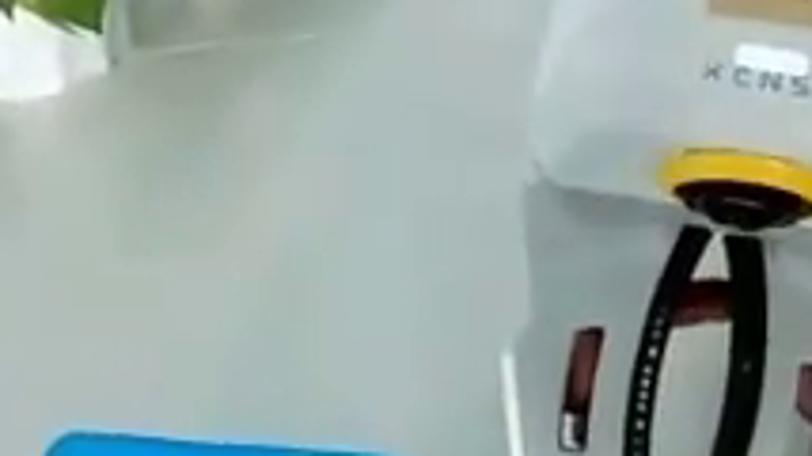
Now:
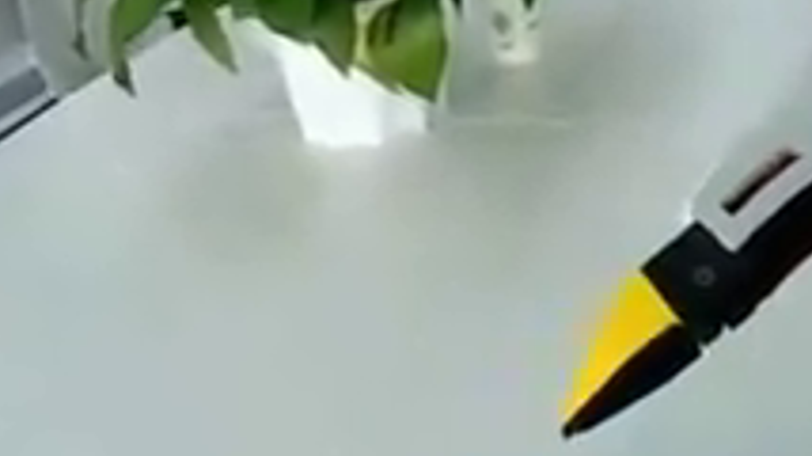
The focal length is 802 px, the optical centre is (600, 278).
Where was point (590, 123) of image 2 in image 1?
[270, 39]
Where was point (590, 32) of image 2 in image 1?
out of view
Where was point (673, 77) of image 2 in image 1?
out of view
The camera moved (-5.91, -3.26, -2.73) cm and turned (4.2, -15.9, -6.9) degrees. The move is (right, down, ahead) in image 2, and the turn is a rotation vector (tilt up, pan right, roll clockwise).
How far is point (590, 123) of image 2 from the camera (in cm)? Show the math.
Match in image 1: (270, 39)
Lens distortion: too large to triangulate
Depth ≈ 63.6 cm
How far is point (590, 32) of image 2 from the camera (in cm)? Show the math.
Match in image 1: out of view, so can't triangulate
Depth ≈ 83.0 cm
